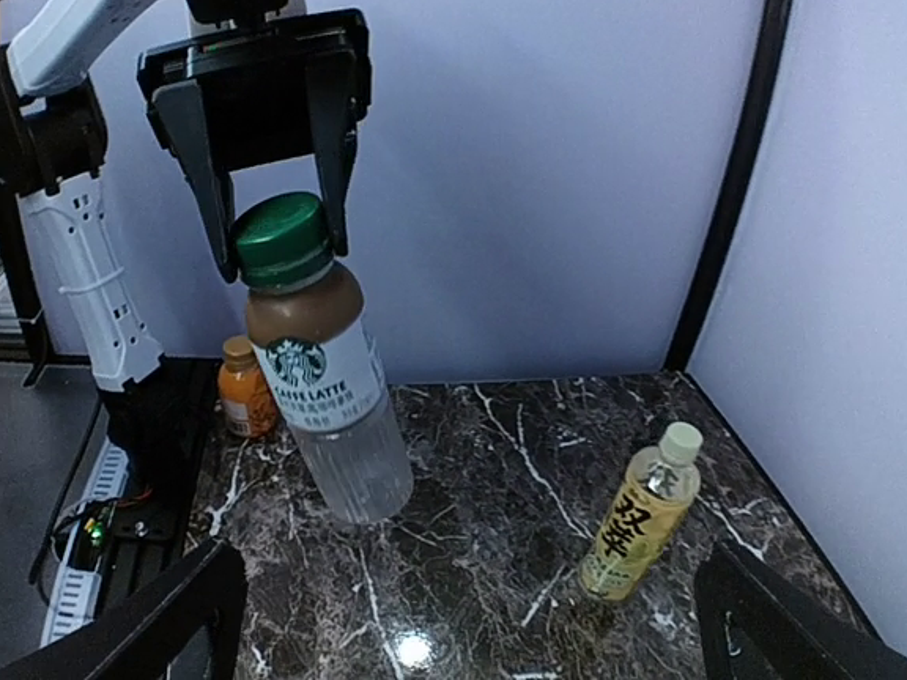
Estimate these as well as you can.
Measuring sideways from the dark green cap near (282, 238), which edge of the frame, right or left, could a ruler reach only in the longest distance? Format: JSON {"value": "right"}
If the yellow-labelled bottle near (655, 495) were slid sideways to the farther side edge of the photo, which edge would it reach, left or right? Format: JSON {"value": "left"}
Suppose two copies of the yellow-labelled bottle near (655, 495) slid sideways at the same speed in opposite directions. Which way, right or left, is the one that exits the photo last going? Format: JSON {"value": "left"}
